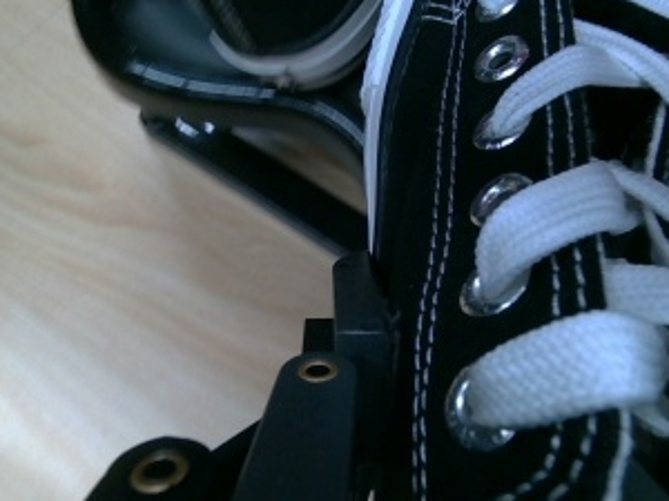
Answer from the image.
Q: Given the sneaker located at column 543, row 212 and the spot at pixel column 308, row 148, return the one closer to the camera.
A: In the comparison between the sneaker located at column 543, row 212 and the spot at pixel column 308, row 148, the closer to the camera is the sneaker located at column 543, row 212.
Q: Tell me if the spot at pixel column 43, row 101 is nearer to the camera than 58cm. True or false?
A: True
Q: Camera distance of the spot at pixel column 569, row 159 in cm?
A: The spot at pixel column 569, row 159 has a depth from the camera of 7.1cm.
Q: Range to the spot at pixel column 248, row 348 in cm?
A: The camera is separated from the spot at pixel column 248, row 348 by 26.9cm.
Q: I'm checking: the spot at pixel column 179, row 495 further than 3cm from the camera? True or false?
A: True
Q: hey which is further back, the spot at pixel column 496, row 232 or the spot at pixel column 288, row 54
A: Comparing the spot at pixel column 496, row 232 with the spot at pixel column 288, row 54, the object at greater depth is the spot at pixel column 288, row 54.
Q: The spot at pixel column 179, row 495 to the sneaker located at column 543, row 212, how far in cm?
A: Between the spot at pixel column 179, row 495 and the sneaker located at column 543, row 212, the distance is 5.9cm.
